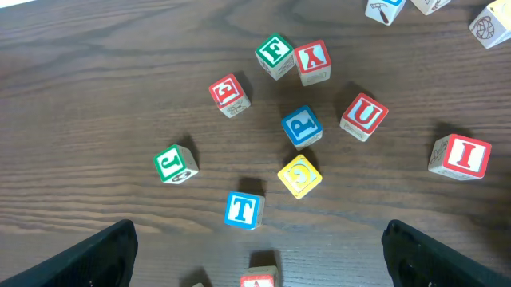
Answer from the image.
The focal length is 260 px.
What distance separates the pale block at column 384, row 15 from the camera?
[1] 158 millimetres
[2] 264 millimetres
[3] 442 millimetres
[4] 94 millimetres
2
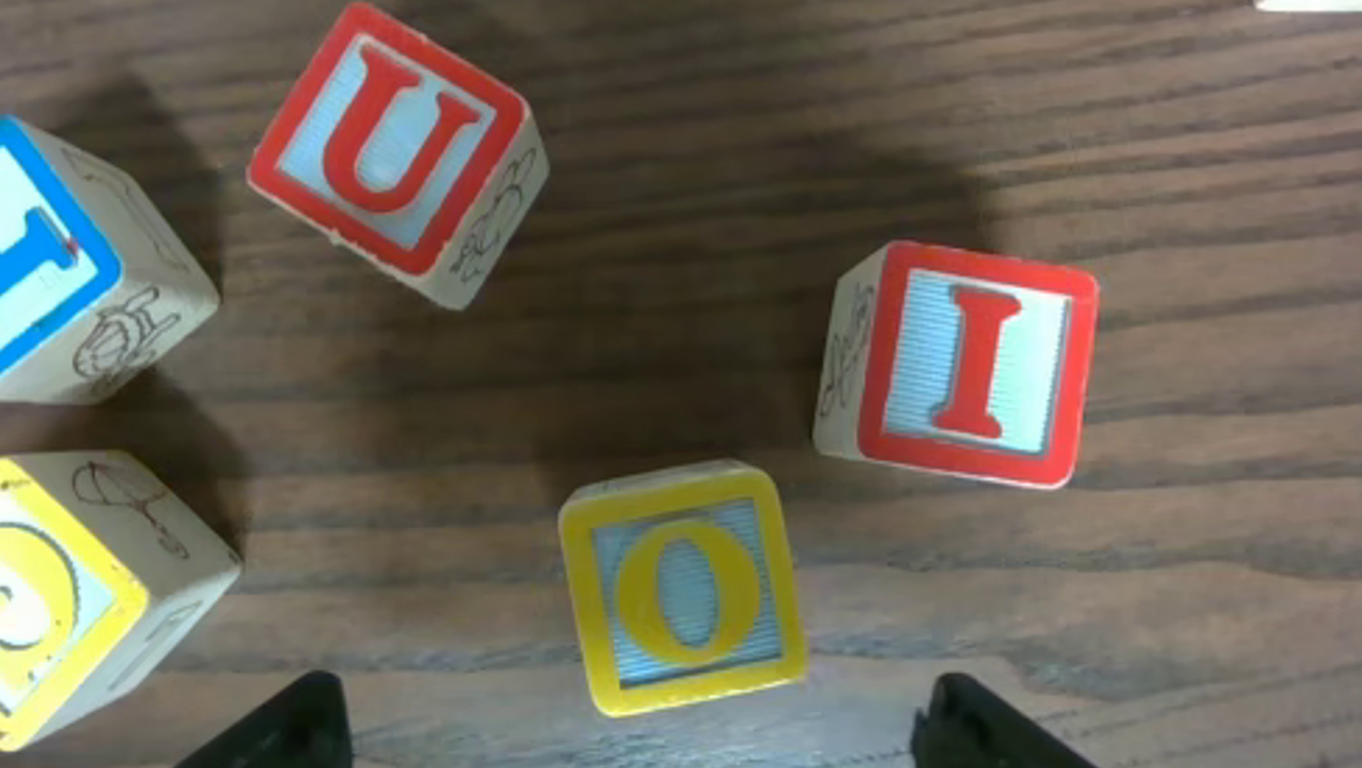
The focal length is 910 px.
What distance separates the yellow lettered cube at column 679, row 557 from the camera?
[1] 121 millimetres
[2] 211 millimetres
1
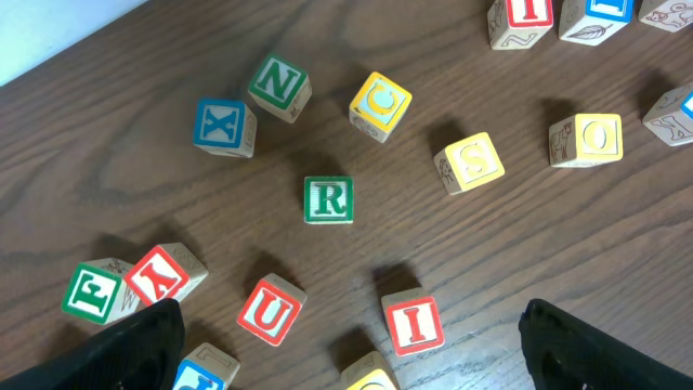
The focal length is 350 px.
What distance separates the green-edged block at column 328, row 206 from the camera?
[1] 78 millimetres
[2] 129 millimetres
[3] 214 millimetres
3
